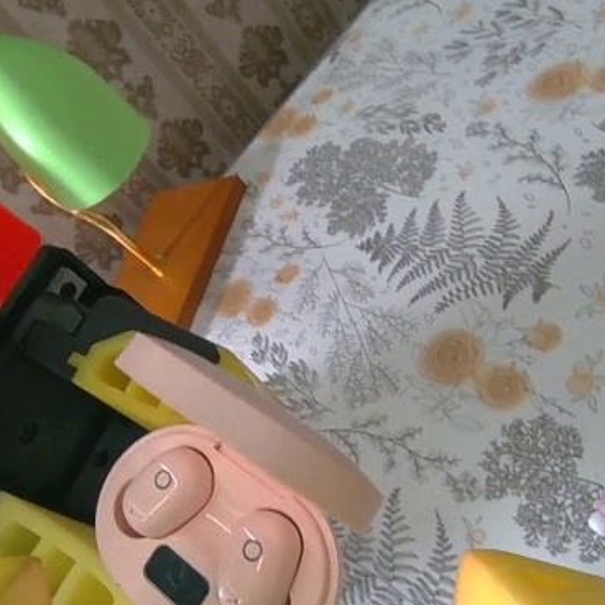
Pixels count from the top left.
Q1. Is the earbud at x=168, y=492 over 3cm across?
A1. Nope.

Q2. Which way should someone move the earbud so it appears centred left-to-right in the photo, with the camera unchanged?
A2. Right.

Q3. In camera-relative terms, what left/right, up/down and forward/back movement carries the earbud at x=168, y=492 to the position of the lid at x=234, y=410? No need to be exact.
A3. Right 1cm; up 2cm; back 3cm.

